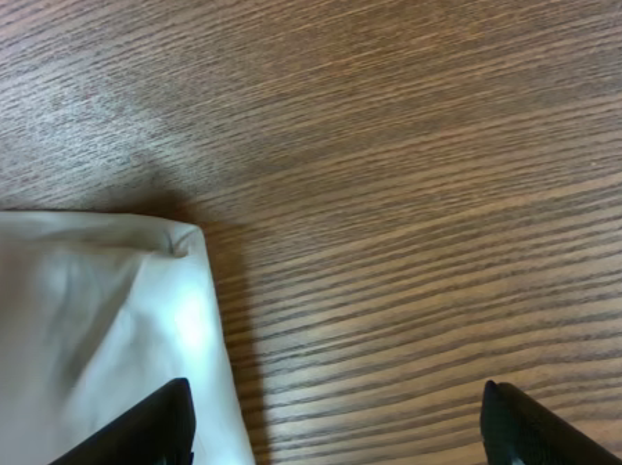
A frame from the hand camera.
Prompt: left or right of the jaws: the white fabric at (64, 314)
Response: Pretty sure it's left.

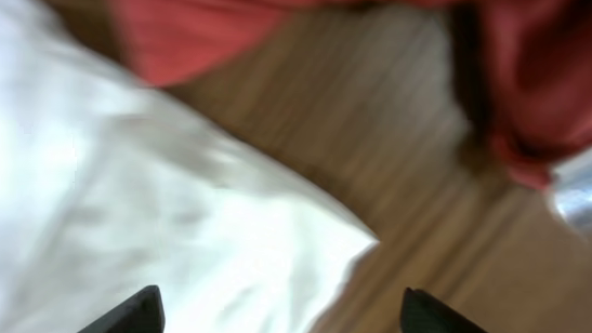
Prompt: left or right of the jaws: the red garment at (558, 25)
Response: Pretty sure it's right.

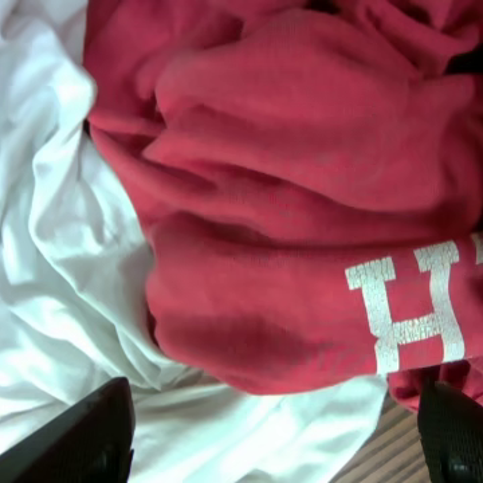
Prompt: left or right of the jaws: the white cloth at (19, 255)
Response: Pretty sure it's left.

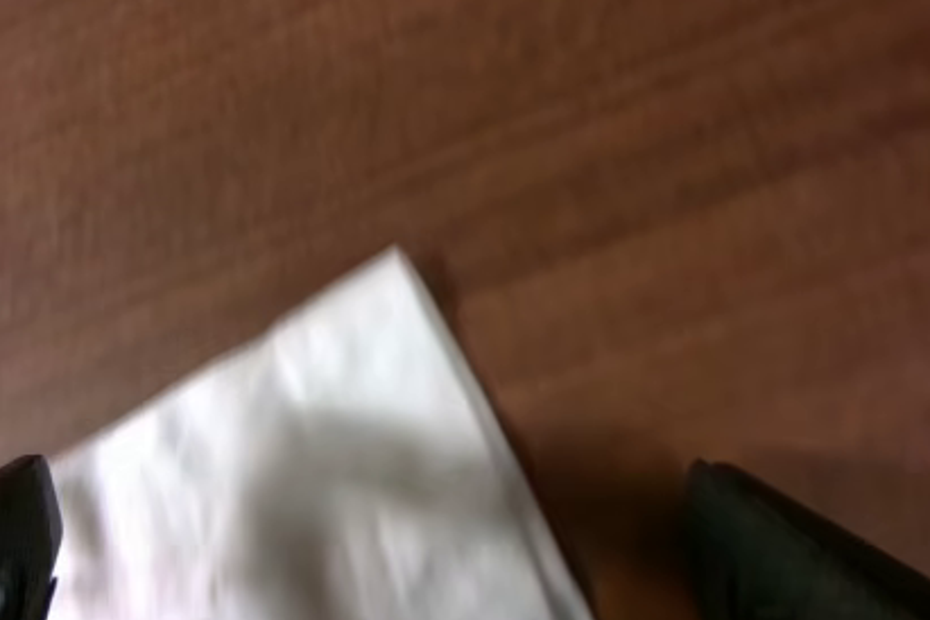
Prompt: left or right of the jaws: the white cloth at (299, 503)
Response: Pretty sure it's left.

